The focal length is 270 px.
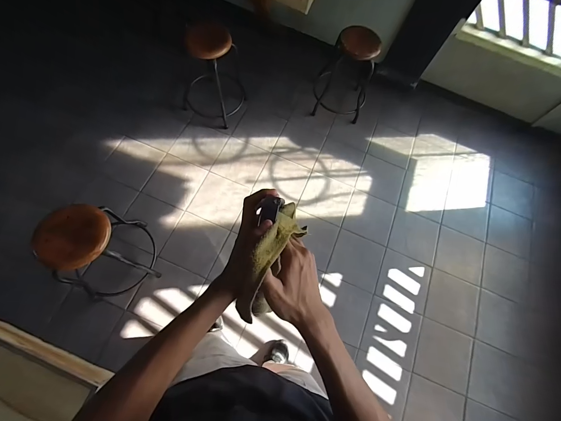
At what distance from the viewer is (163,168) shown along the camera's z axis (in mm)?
1554

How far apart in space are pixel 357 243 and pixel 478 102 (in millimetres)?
1336

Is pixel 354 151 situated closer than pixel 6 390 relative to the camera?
No

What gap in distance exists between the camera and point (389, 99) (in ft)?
5.99

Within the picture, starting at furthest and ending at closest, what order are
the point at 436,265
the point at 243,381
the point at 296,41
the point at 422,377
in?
the point at 296,41 > the point at 436,265 > the point at 422,377 > the point at 243,381

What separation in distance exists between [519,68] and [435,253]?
123.4cm

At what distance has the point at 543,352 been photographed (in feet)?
4.63

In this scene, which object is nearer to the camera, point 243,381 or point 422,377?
point 243,381

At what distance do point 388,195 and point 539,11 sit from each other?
1.17 meters

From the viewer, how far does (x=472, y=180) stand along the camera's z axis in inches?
68.00

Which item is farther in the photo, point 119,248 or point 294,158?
point 294,158

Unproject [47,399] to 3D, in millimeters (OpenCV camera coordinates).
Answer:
(-485, 393, 562)

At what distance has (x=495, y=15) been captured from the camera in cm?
145.5

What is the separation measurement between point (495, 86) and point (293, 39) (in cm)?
134.7

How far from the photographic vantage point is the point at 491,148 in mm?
1819

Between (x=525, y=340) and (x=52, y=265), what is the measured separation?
2.23 metres

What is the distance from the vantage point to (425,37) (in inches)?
63.82

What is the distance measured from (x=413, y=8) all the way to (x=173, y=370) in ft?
6.58

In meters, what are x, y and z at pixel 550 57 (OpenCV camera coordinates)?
(1.527, -0.866, 1.525)

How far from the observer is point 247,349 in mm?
1334

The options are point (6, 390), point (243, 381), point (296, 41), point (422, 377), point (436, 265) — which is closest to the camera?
point (243, 381)

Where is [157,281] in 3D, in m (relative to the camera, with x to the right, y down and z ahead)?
(-0.616, 0.357, 1.353)

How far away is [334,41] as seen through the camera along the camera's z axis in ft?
5.50
